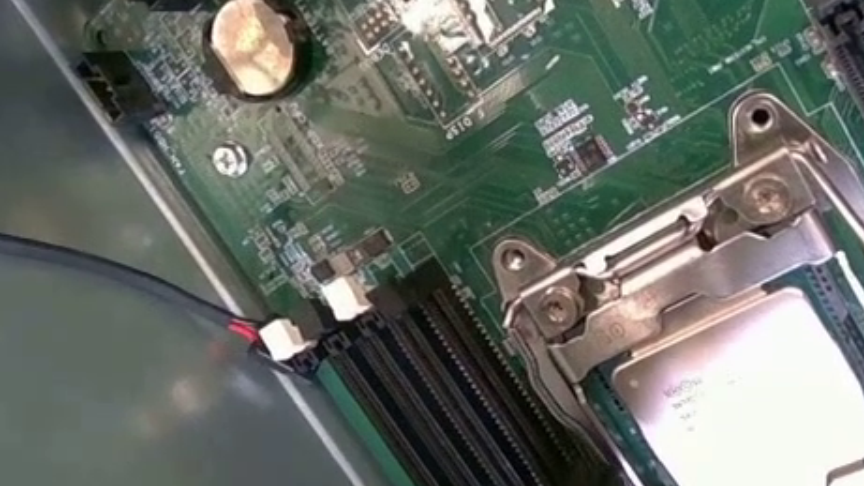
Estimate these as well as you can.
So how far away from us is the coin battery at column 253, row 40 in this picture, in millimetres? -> roughly 153 millimetres
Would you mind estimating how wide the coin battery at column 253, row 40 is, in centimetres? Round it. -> roughly 2 centimetres
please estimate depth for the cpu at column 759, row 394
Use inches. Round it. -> roughly 6 inches
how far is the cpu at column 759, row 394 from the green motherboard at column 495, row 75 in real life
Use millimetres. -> roughly 82 millimetres
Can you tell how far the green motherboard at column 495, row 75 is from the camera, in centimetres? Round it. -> roughly 15 centimetres
